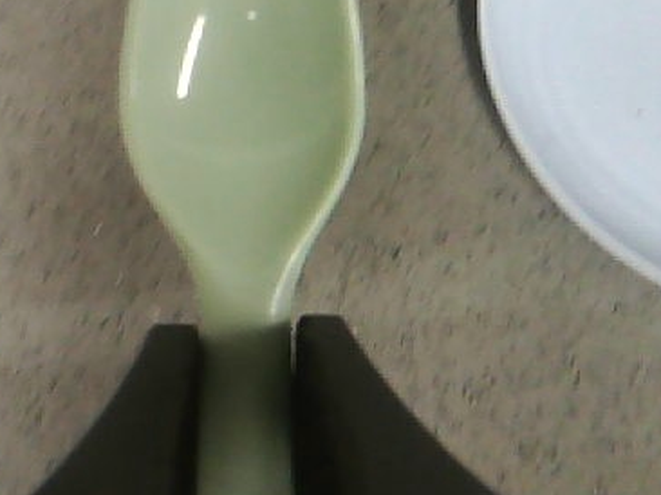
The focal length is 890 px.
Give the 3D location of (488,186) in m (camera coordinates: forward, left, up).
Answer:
(0.355, -0.061, 0.024)

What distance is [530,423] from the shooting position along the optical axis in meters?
0.337

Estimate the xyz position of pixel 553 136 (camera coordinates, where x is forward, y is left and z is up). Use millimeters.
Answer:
(343, -83, 42)

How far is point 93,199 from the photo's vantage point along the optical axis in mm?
343

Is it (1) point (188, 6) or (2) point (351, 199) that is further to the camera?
(2) point (351, 199)

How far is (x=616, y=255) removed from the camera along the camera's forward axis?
32.5cm

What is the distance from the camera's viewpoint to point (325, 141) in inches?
5.50

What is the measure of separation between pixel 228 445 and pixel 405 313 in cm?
23.2

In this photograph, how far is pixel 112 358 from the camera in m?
0.330

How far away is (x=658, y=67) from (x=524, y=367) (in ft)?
0.428

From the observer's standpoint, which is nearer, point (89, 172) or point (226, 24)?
point (226, 24)

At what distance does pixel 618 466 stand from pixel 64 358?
0.202 m

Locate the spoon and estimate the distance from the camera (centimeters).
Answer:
(241, 69), 15.4 centimeters

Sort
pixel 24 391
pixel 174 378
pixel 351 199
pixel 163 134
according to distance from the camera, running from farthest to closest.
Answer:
pixel 351 199
pixel 24 391
pixel 163 134
pixel 174 378

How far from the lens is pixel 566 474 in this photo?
1.098 feet

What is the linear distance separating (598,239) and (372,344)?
88 mm

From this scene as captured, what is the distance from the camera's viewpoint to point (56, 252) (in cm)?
33.7

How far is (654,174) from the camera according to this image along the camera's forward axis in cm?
35.1
